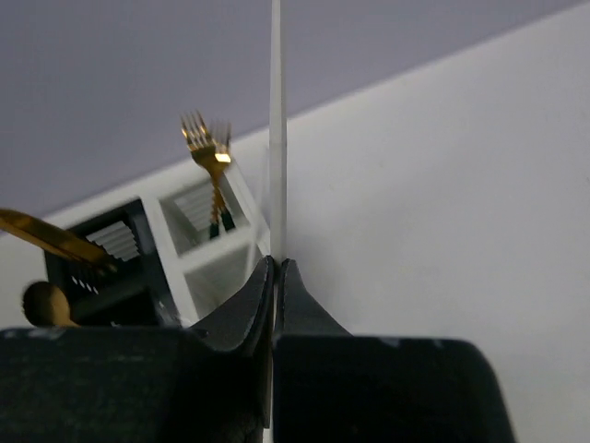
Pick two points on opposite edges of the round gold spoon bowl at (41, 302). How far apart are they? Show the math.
Actual size ≈ 3.7 cm
Edges: (22, 304), (68, 304)
Apparent size = 68 − 22 = 46 px
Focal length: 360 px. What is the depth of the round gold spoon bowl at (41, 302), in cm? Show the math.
Depth = focal length × actual size ÷ apparent size = 360 × 3.7 ÷ 46 = 29.0 cm
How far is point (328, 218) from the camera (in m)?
0.49
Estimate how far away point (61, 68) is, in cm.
37.8
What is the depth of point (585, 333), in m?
0.40
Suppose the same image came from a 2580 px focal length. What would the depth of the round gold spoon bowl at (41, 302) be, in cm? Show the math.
Depth = focal length × actual size ÷ apparent size = 2580 × 3.7 ÷ 46 = 207.5 cm
